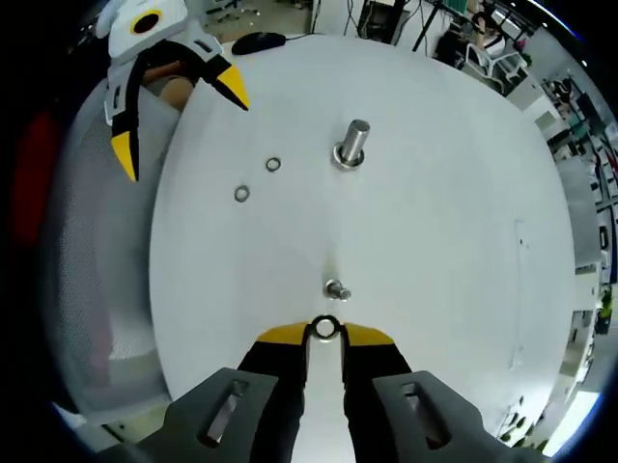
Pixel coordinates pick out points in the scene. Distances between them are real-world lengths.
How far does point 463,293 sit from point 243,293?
265 mm

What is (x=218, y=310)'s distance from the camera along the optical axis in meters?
0.187

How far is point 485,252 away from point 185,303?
0.391 m

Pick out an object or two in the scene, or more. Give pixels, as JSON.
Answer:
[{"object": "washer", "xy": [325, 319]}, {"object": "small upright bolt", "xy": [337, 290]}]

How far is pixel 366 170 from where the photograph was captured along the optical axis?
226mm

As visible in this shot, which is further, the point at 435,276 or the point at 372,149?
the point at 372,149

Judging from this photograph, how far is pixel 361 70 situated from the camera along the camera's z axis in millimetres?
266

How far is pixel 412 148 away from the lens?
23.9 centimetres

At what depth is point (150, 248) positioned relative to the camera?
192mm

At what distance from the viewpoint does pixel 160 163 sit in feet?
0.712

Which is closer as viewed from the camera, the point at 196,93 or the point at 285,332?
the point at 285,332

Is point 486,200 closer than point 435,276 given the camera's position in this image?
No

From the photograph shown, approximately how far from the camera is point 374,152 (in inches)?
9.11

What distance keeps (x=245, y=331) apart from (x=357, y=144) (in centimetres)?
21.6

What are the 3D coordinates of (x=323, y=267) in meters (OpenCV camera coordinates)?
(0.007, 0.032, 0.202)

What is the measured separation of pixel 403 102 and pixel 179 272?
0.393 metres

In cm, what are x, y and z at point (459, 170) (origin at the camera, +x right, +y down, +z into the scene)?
(21.4, -9.7, 24.0)

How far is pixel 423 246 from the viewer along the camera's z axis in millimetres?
214
